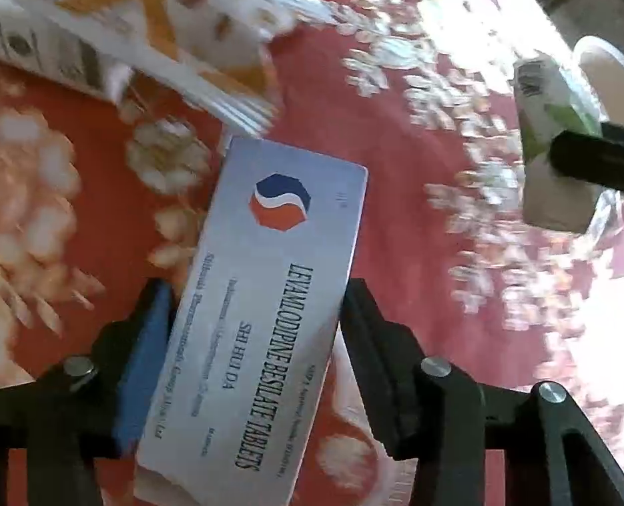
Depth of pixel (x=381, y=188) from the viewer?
about 16.3 centimetres
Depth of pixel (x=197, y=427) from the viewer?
about 10.2 centimetres
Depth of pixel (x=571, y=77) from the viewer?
about 14.8 centimetres
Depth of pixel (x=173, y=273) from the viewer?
about 13.2 centimetres
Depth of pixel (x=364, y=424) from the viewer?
about 14.4 centimetres
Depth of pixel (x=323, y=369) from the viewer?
about 11.1 centimetres
